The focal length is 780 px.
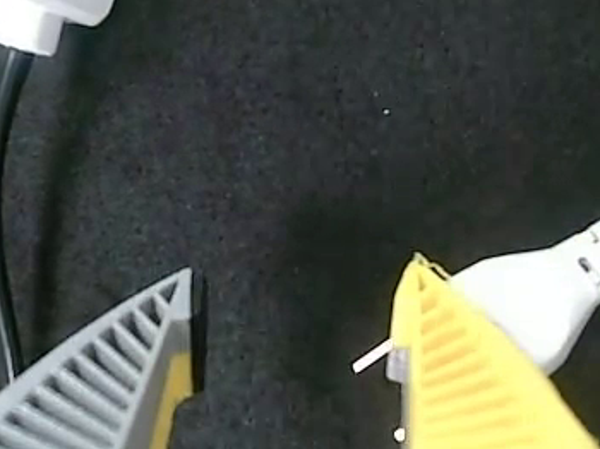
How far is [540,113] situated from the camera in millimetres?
132

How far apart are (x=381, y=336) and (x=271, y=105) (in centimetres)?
4.5

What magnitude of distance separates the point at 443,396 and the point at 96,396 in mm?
43

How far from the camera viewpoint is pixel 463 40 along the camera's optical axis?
0.439 feet

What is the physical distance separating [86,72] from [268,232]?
4.7 centimetres

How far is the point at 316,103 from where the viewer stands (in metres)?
0.139

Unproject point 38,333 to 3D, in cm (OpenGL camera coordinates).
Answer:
(-5.1, -2.1, -15.1)

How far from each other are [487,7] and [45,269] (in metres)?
0.095

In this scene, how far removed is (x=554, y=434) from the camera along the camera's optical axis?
0.092m

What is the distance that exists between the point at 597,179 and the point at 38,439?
0.094 metres

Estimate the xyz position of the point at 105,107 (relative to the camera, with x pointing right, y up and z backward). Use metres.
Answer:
(-0.037, 0.022, -0.146)

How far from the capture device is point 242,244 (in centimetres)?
14.3

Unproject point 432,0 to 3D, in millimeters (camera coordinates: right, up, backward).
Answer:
(23, 38, -134)

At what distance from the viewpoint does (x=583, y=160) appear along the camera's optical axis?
0.432ft

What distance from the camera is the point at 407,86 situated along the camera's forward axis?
0.446 feet

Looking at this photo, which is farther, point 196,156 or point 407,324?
point 196,156

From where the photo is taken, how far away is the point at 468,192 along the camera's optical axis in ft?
0.443

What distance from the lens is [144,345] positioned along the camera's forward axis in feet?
0.364

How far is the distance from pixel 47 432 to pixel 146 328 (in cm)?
2.2

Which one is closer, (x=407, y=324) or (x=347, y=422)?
(x=407, y=324)
